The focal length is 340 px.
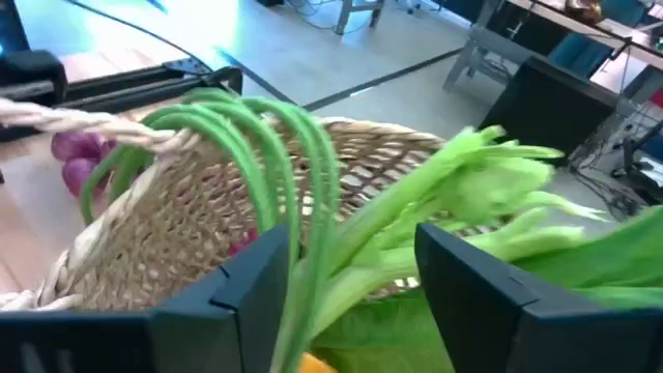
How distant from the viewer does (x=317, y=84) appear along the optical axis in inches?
108.21

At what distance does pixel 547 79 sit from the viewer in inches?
90.22

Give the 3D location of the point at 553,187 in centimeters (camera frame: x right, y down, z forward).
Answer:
(167.3, -1.4, 248.3)

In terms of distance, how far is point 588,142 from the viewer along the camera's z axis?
8.522 ft

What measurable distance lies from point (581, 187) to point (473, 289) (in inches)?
124.93

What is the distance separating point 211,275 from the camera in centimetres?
7.0

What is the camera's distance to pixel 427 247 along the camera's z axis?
97 millimetres

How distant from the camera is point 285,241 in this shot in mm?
93

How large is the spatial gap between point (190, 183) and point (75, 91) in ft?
1.39

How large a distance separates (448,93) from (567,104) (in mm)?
1118

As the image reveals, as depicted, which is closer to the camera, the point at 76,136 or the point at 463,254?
the point at 463,254

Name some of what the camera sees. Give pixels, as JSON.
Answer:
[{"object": "basket", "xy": [218, 209]}]

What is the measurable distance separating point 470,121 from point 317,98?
1386 mm

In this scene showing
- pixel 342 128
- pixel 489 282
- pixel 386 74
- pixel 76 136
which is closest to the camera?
pixel 489 282

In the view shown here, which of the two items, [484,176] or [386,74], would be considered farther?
[386,74]

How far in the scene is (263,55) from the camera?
2.85 metres

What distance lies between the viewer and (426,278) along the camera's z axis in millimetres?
98

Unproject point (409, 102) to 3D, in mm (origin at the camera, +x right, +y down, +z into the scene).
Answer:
(703, -751, 2919)
